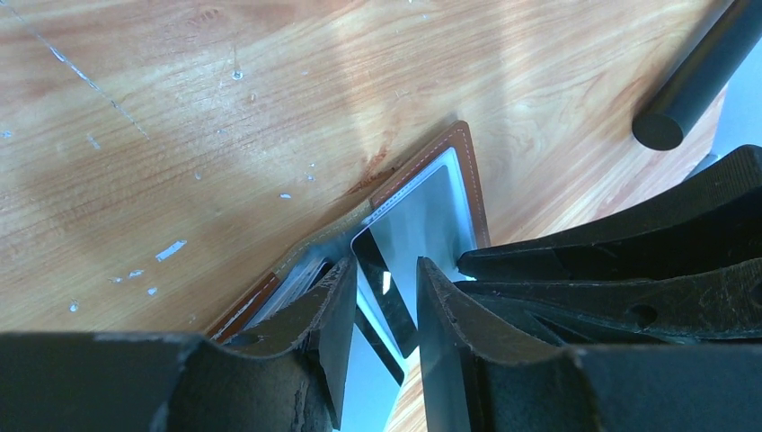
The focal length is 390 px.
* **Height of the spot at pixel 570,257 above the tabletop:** 5.4 cm
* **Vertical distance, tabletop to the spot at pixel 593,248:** 6.2 cm
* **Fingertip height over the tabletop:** 1.6 cm
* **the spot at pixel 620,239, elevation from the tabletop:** 7.0 cm
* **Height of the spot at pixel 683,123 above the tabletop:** 3.3 cm
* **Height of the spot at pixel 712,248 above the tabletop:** 9.6 cm
